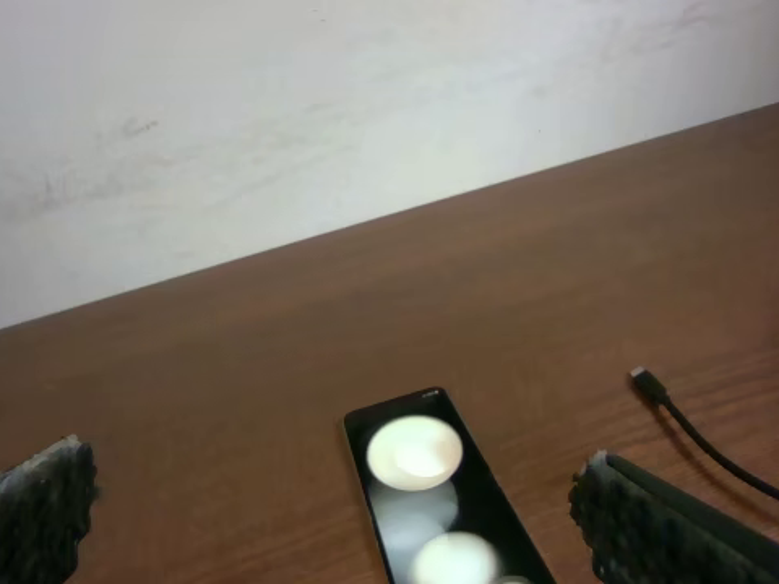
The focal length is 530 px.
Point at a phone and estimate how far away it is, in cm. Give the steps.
Pixel: (427, 519)
Edge pixels: (374, 521), (496, 483)
Size in the image = √((496 - 374)² + (521 - 483)²) = 128 px
Physical size ≈ 7.0 cm
Depth = focal length · physical size / size in the image = 530 · 7.0 / 128 = 29.0 cm
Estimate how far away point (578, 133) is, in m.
0.661
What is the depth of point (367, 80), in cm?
57.6
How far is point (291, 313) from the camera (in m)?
0.496
